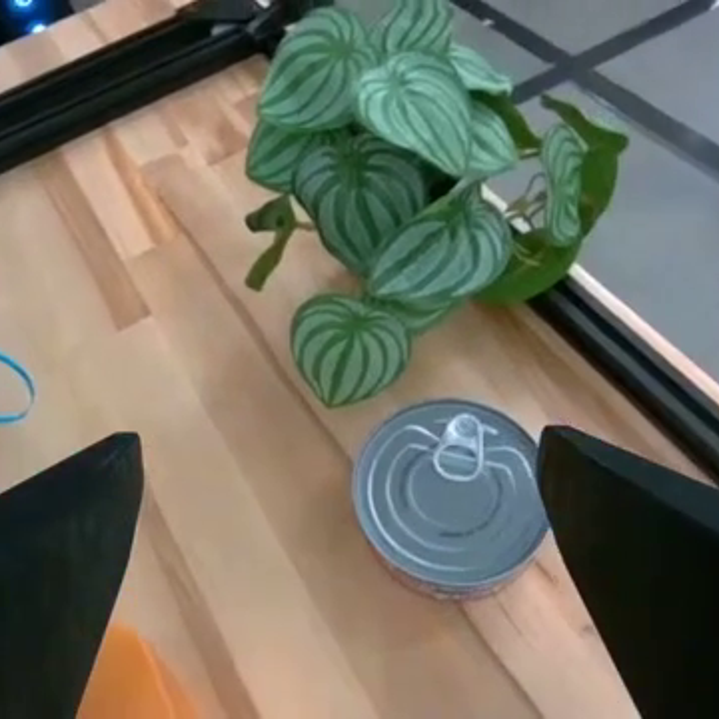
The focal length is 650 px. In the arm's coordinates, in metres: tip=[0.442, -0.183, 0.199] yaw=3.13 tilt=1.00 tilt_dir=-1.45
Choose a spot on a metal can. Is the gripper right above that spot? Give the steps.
Metal can: pixel (450, 512)
Going straight down, the gripper lands at: (414, 683)
Offset right in the picture ≈ 0.022 m
Offset up in the picture ≈ 0.061 m
Picture right, in the arm's axes = (cos(yaw), sin(yaw)) = (cos(3.13), sin(3.13)) = (-1.000, 0.012)
Picture up, in the arm's axes = (-sin(yaw), cos(yaw)) = (-0.012, -1.000)
Move = offset right × picture right + offset up × picture up = 0.022 × (-1.000, 0.012) + 0.061 × (-0.012, -1.000) = (-0.023, -0.061) m
Target = tip + move = (0.442, -0.183) + (-0.023, -0.061) = (0.419, -0.244) m
Length of the move = √((-0.023)² + (-0.061)²) = 0.065 m
Lined up (within 0.02 m)? 0.065 ≥ 0.02, so no
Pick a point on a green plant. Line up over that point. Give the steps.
Green plant: pixel (392, 126)
Going straight down, the gripper lands at: (414, 683)
Offset right in the picture ≈ 0.016 m (measured parallel to the ground, though from here the point appears left of the landing spot)
Offset up in the picture ≈ 0.179 m
Picture right, in the arm's axes = (cos(yaw), sin(yaw)) = (cos(3.13), sin(3.13)) = (-1.000, 0.012)
Picture up, in the arm's axes = (-sin(yaw), cos(yaw)) = (-0.012, -1.000)
Move = offset right × picture right + offset up × picture up = 0.016 × (-1.000, 0.012) + 0.179 × (-0.012, -1.000) = (-0.018, -0.179) m
Target = tip + move = (0.442, -0.183) + (-0.018, -0.179) = (0.424, -0.362) m
Length of the move = √((-0.018)² + (-0.179)²) = 0.180 m
Lined up before the move (within 0.02 m)? 0.180 ≥ 0.02, so no
